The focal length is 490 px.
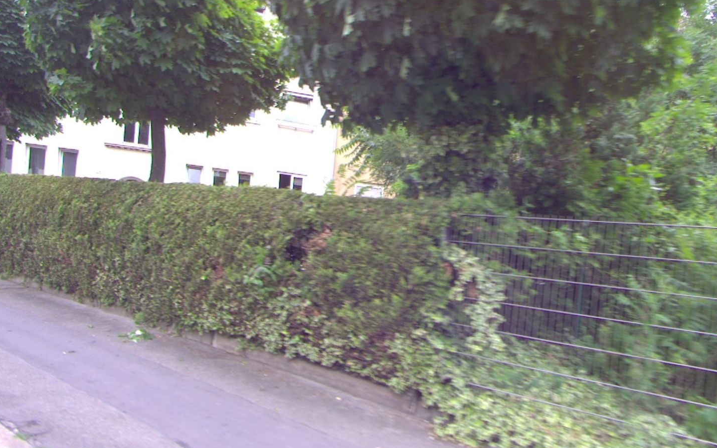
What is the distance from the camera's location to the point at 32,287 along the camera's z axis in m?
7.77

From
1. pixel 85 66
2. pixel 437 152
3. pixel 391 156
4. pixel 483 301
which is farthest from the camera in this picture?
pixel 391 156

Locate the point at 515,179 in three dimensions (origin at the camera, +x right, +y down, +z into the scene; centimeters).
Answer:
(154, -42, 472)

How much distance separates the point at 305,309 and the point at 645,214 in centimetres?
319

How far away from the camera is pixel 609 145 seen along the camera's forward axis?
16.6ft

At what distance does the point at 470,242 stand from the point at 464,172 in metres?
0.60

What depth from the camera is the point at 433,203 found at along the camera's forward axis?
3967 mm

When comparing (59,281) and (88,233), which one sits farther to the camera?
(59,281)

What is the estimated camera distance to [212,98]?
643 cm

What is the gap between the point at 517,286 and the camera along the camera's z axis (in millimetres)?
3809

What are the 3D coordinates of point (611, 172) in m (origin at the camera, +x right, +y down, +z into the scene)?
(2.46, -0.48, 4.62)

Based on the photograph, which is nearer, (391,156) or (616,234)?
(616,234)

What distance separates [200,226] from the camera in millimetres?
5186

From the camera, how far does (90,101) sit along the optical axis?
6055 millimetres

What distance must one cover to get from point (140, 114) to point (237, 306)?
3.28 meters

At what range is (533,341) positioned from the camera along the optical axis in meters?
4.47

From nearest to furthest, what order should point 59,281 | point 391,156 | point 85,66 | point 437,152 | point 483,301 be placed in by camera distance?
1. point 483,301
2. point 437,152
3. point 85,66
4. point 59,281
5. point 391,156

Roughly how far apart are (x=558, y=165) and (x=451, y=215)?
1.53 meters

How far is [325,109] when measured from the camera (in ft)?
14.2

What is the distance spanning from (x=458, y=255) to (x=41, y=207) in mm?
6317

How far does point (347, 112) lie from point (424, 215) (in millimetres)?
1213

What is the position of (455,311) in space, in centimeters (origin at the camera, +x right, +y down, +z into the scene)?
(74, 64, 368)

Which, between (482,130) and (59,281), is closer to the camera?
(482,130)
